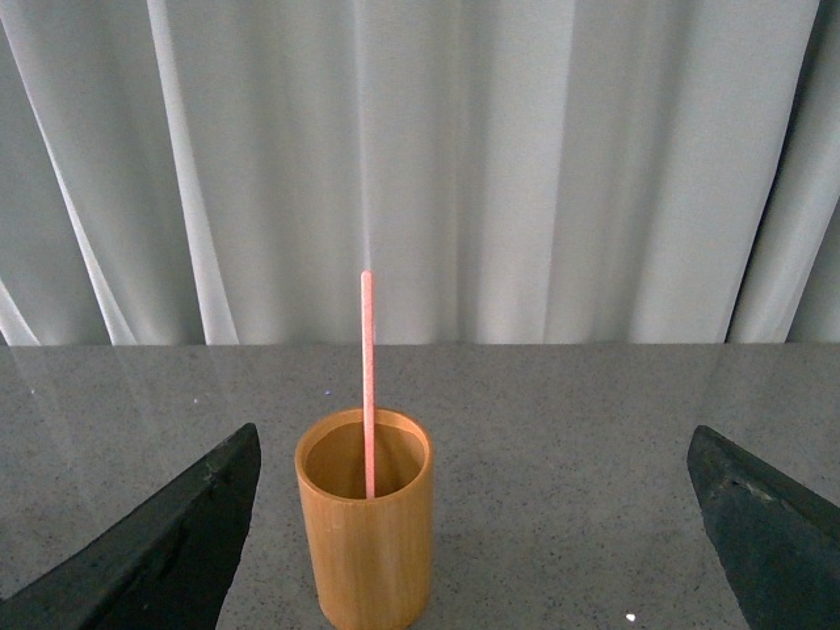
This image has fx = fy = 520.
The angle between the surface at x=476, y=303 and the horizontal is 89°.
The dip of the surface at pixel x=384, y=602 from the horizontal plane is 90°.
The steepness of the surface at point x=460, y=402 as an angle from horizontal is 0°.
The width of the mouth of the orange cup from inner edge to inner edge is 7.4 centimeters.
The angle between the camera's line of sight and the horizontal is 29°.
